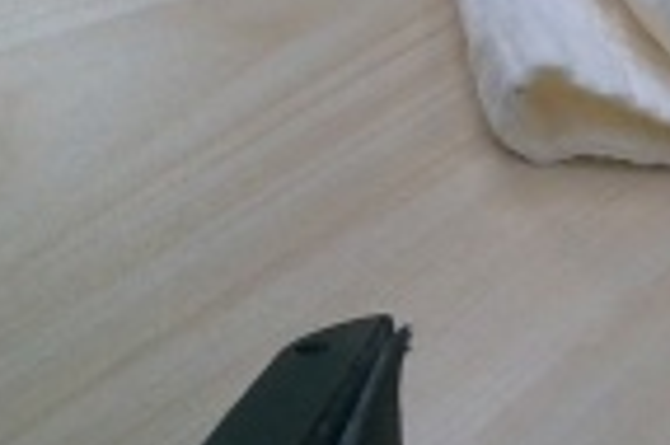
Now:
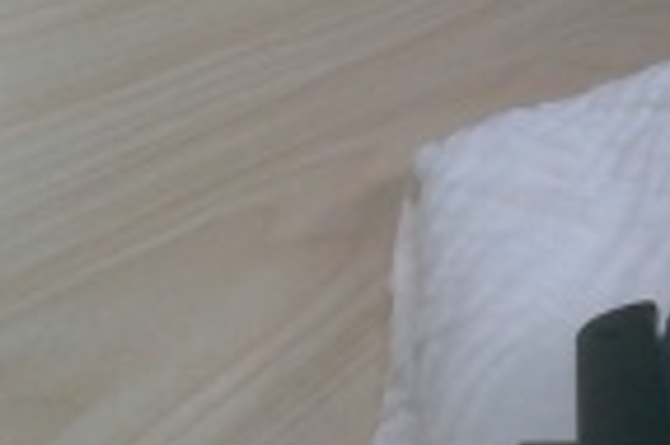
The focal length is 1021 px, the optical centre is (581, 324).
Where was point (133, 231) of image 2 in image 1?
out of view
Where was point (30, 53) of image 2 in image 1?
out of view
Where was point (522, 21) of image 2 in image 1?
out of view
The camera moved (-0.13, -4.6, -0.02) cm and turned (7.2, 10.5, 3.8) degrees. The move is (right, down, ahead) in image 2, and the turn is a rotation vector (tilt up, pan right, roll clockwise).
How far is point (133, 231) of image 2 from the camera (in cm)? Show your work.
Same point in image 1: out of view, so can't triangulate
Estimated depth ≈ 23.9 cm
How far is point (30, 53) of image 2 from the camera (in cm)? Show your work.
Same point in image 1: out of view, so can't triangulate
Estimated depth ≈ 27.3 cm
